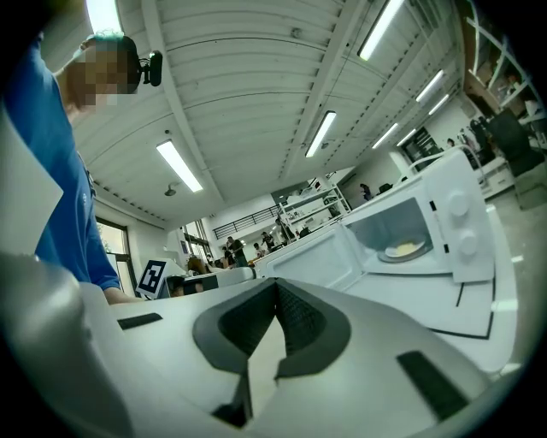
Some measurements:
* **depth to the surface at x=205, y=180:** 90.5 inches.
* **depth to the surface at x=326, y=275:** 16.2 inches.
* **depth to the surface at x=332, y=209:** 142.6 inches.
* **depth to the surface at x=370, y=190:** 156.3 inches.
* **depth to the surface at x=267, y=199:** 182.6 inches.
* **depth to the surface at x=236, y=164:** 99.0 inches.
